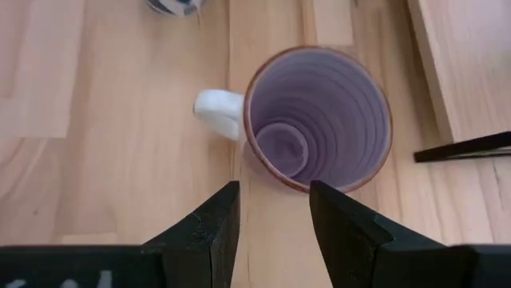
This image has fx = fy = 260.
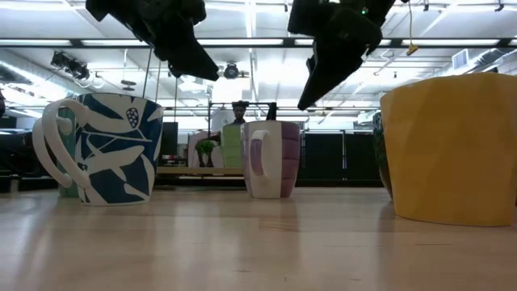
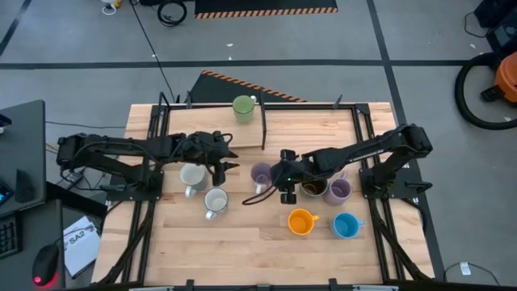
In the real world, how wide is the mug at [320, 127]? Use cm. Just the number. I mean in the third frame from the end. 8.3
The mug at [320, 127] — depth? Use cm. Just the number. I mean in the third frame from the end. 20.9
